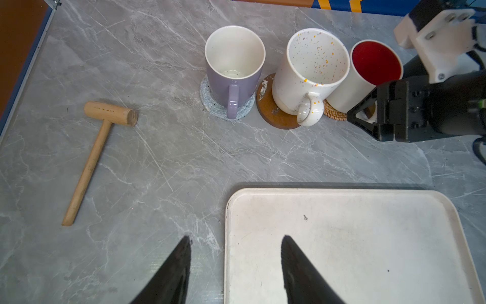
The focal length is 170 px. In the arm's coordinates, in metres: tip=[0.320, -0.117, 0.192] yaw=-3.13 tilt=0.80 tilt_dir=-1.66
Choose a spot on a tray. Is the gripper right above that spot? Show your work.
Tray: at (228, 210)
Going straight down, the gripper lands at: (227, 224)
Offset right in the picture ≈ 0.002 m
Offset up in the picture ≈ 0.017 m
Picture right, in the arm's axes = (cos(yaw), sin(yaw)) = (cos(-3.13), sin(-3.13)) = (-1.000, -0.012)
Picture up, in the arm's axes = (-sin(yaw), cos(yaw)) = (0.012, -1.000)
Move = offset right × picture right + offset up × picture up = 0.002 × (-1.000, -0.012) + 0.017 × (0.012, -1.000) = (-0.002, -0.017) m
New position = tip + move = (0.320, -0.117) + (-0.002, -0.017) = (0.318, -0.134) m
Length of the move = √((-0.002)² + (-0.017)²) = 0.017 m
Lined up (within 0.02 m)? 0.017 < 0.02, so yes
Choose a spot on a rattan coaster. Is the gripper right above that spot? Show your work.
Rattan coaster: at (334, 113)
Going straight down, the gripper lands at: (227, 224)
Offset right in the picture ≈ 0.203 m
Offset up in the picture ≈ 0.181 m
Picture right, in the arm's axes = (cos(yaw), sin(yaw)) = (cos(-3.13), sin(-3.13)) = (-1.000, -0.012)
Picture up, in the arm's axes = (-sin(yaw), cos(yaw)) = (0.012, -1.000)
Move = offset right × picture right + offset up × picture up = 0.203 × (-1.000, -0.012) + 0.181 × (0.012, -1.000) = (-0.201, -0.183) m
New position = tip + move = (0.320, -0.117) + (-0.201, -0.183) = (0.119, -0.300) m
Length of the move = √((-0.201)² + (-0.183)²) = 0.272 m
Lined up (within 0.02 m)? 0.272 ≥ 0.02, so no
